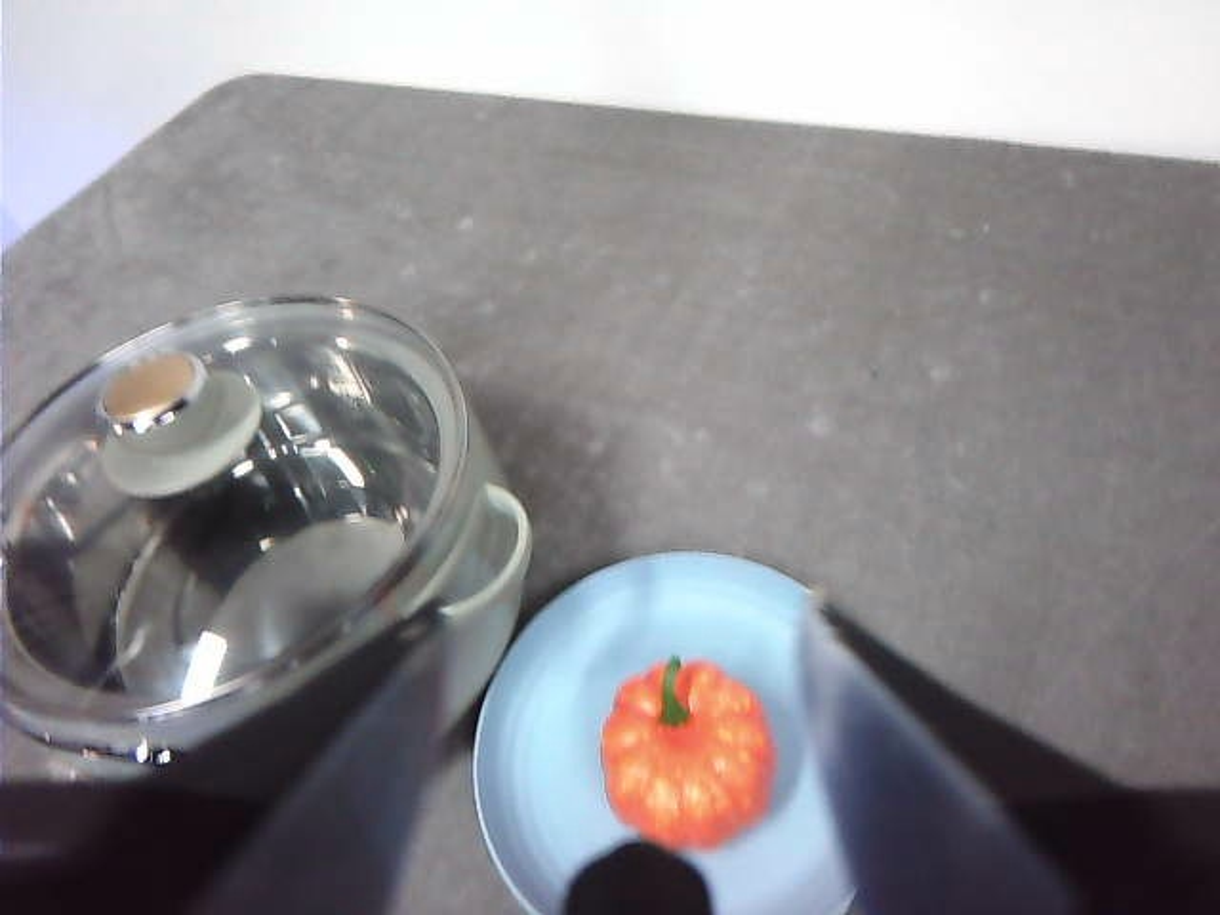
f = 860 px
The true width of the pumpkin @ (689, 752) is 0.075 metres.
Measured point to point, the lid @ (267, 536) and the pumpkin @ (689, 752) are 0.296 metres apart.
Of the pumpkin @ (689, 752) and the lid @ (267, 536), the one nearer the lens is the pumpkin.
